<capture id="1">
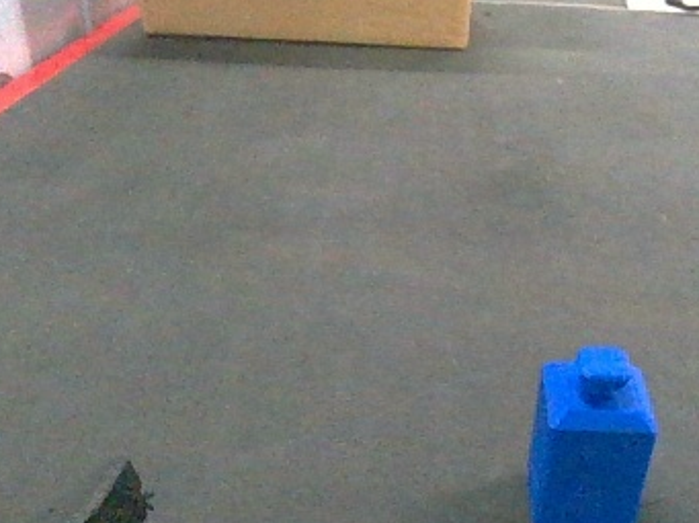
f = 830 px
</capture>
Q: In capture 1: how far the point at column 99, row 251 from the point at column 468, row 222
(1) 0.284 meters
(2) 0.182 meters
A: 1
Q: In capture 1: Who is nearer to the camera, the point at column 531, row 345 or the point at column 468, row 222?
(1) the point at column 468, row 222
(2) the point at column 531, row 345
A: 2
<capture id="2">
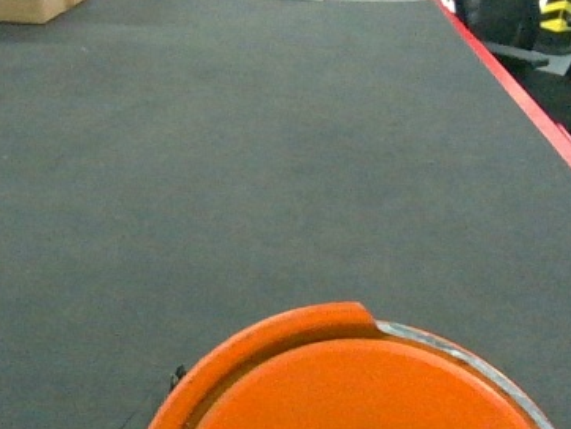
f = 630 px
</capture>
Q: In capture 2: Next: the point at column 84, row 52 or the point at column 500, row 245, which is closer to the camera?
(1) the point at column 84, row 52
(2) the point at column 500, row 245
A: 2
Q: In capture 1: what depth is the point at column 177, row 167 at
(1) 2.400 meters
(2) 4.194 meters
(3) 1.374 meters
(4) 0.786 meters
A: 4
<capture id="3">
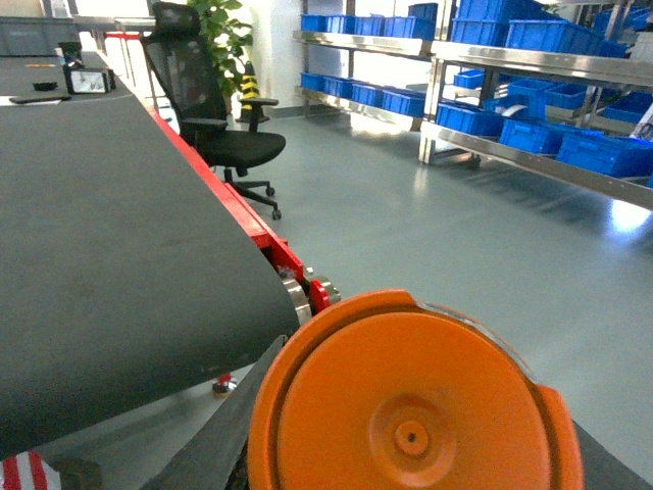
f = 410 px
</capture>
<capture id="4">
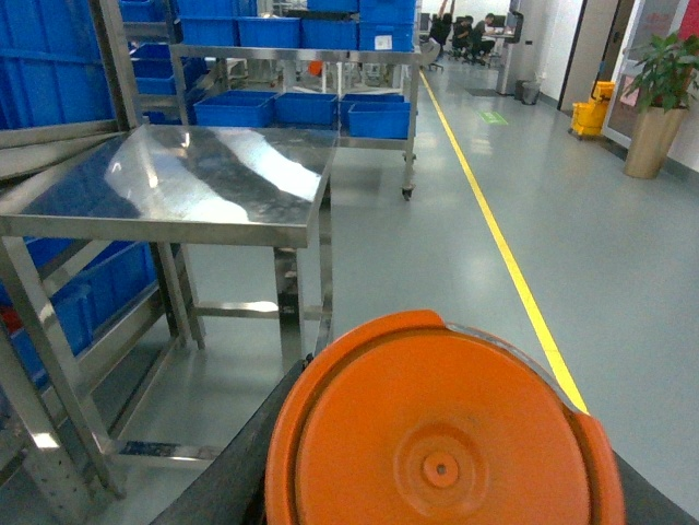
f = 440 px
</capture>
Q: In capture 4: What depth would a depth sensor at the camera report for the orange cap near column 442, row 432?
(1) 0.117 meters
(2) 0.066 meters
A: 2
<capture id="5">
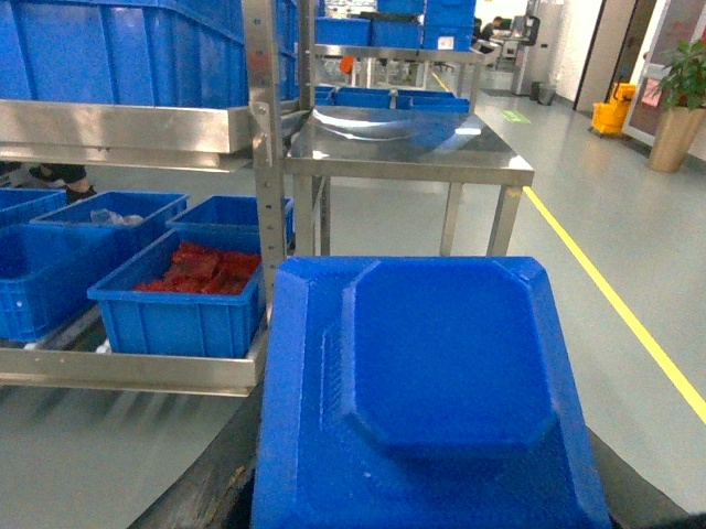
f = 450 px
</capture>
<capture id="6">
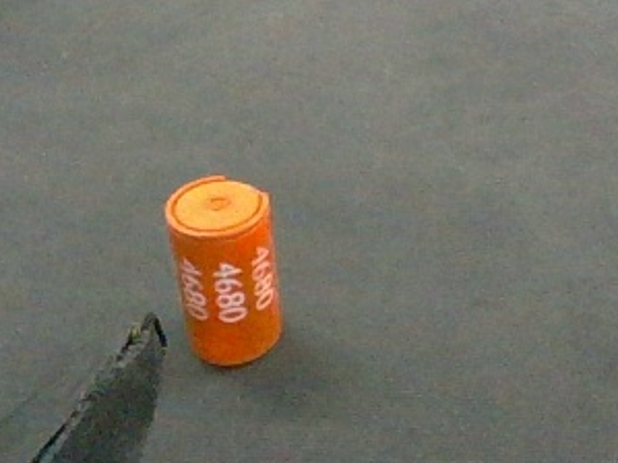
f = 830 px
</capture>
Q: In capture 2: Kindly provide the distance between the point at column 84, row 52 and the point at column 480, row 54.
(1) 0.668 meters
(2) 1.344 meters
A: 1
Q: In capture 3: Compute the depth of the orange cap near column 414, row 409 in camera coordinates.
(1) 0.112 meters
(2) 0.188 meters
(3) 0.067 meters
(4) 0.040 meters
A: 3
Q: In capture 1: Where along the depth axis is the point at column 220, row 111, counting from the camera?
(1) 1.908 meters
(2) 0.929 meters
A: 2
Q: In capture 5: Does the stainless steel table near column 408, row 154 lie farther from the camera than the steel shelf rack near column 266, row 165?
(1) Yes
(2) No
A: 1
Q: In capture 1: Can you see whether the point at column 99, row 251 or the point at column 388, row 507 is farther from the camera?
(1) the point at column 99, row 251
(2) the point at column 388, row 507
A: 1
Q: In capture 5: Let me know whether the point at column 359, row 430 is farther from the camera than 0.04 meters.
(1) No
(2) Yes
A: 2
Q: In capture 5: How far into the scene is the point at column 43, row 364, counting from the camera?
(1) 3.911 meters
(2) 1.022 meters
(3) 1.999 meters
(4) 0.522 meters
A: 2
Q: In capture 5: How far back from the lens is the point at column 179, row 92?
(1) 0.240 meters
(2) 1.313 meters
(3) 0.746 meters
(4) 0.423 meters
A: 3
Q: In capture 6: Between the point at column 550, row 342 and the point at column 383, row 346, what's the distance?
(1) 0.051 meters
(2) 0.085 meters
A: 2
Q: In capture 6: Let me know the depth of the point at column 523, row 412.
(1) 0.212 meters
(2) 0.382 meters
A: 2
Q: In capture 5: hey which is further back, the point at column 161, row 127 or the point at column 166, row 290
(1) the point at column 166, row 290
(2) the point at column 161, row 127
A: 1
